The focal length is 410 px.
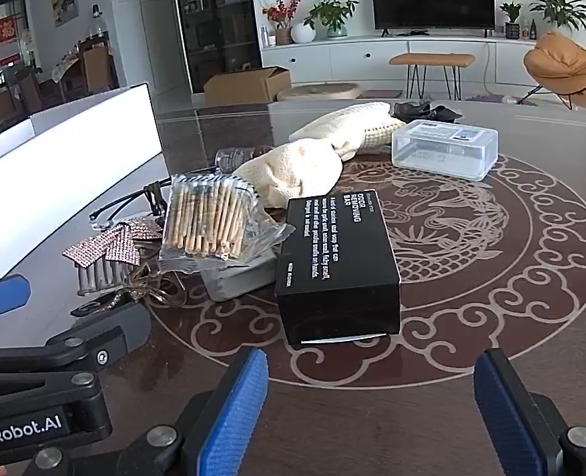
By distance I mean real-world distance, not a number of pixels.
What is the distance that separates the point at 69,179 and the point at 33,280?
126 millimetres

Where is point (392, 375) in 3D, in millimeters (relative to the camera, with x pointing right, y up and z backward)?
(44, -63, -176)

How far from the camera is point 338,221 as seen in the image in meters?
0.219

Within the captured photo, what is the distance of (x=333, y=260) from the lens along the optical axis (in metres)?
0.190

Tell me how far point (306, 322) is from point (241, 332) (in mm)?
49

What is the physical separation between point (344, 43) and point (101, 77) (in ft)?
9.135

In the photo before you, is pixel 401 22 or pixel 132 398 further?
pixel 401 22

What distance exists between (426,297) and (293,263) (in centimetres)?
7.9

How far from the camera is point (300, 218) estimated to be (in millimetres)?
229

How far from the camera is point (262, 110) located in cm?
65.7

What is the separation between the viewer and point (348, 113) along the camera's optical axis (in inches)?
15.20

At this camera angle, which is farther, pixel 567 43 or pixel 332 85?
pixel 332 85

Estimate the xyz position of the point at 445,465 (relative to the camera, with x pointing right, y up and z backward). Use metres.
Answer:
(0.055, -0.087, -0.130)

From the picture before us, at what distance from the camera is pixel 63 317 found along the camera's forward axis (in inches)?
10.28

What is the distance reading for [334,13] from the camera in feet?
9.095

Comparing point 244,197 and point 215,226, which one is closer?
point 215,226

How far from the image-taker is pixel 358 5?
272.1 centimetres

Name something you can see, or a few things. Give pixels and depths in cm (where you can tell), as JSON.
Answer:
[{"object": "clear plastic lidded box", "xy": [444, 149]}, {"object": "black box", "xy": [340, 259], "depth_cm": 18.9}]
